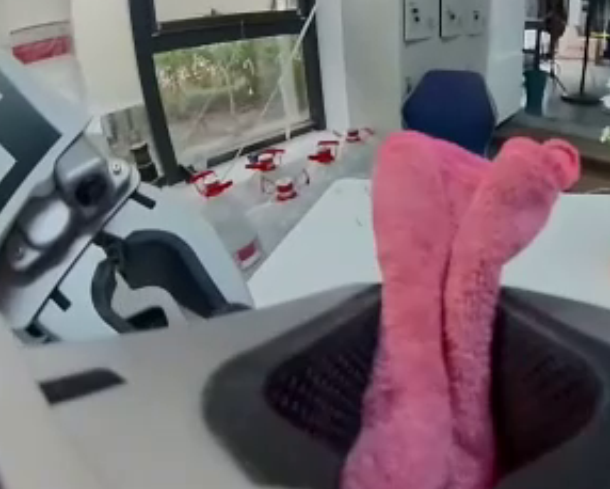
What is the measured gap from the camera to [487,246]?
0.082m

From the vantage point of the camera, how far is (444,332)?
94mm

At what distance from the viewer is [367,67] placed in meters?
1.445

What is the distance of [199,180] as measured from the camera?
1.418 m

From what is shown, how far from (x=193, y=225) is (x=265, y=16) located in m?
1.800

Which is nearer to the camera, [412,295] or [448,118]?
[412,295]

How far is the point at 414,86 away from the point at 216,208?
1039mm

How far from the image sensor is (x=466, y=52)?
1440 millimetres

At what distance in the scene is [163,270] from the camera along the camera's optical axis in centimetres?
20.3

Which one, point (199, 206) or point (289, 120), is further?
point (289, 120)

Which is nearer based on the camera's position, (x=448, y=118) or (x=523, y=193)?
(x=523, y=193)

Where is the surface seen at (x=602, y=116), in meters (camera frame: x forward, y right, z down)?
(1.724, 2.378, -0.893)

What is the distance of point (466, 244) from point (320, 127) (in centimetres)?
209.5

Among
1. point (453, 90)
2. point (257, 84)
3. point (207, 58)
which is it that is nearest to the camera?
point (453, 90)

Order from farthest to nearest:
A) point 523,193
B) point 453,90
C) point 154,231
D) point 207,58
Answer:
1. point 207,58
2. point 453,90
3. point 154,231
4. point 523,193

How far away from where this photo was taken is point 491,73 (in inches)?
65.10

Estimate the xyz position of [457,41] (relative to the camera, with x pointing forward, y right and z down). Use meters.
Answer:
(1.361, 0.771, -1.074)

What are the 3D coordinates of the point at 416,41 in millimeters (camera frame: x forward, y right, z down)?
(1234, 472, -929)

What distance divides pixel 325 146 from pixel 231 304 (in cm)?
135.9

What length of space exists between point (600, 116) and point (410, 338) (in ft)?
9.824

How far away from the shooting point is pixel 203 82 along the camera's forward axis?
5.524ft

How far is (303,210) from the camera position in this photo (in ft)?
4.137
